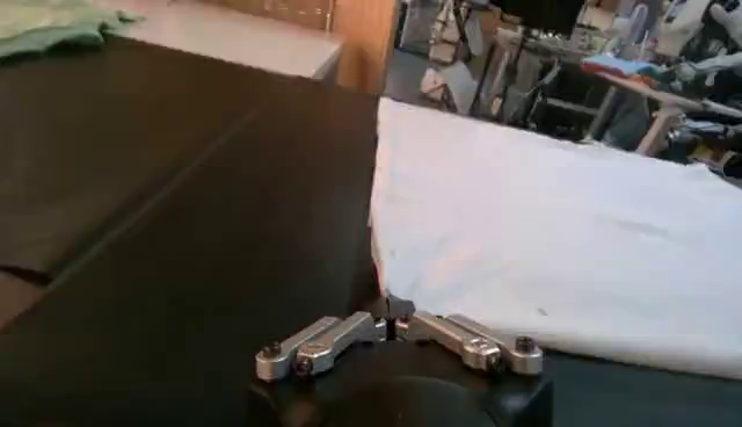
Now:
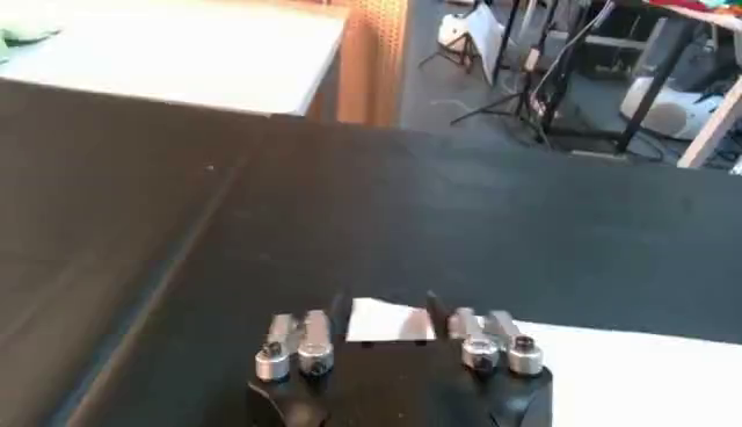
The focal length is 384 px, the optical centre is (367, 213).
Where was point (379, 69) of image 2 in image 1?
[366, 81]
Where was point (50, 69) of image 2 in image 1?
[148, 35]
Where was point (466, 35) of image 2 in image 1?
[444, 86]
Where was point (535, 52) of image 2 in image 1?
[498, 100]
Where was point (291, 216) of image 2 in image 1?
[311, 111]
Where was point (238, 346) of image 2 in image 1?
[288, 141]
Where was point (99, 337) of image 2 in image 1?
[220, 128]
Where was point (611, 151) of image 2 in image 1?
hidden
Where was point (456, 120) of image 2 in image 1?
hidden
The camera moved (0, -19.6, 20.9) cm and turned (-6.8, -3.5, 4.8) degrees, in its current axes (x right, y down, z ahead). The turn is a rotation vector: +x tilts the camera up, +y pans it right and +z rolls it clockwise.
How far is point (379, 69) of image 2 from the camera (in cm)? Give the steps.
Match in image 1: (366, 81)
Lens distortion: small
Corrected for the turn = (366, 81) rotated by (6.8, 3.5, -4.8) degrees = (376, 27)
Shift in y = 27 - 69 = -42 px
Pixels from centre = 27 - 213 = -186 px
Depth = (focal length · move down - pixels from centre · move ahead) / shift = (384 · (-19.6) - (-186) · 20.9) / (-42) = (-7526.4 - (-3887.4)) / (-42) = -3639 / (-42) = 86.6 cm
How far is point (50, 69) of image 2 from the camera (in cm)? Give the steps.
Match in image 1: (148, 35)
Lens distortion: small
Corrected for the turn = (148, 35) rotated by (6.8, 3.5, -4.8) degrees = (150, 3)
Shift in x = 150 - 50 = 100 px
Pixels from centre = 150 - 367 = -217 px
Depth = (focal length · move right - pixels from centre · move ahead) / shift = (384 · 0 - (-217) · 20.9) / 100 = (0 - (-4535.3)) / 100 = 4535.3 / 100 = 45.4 cm
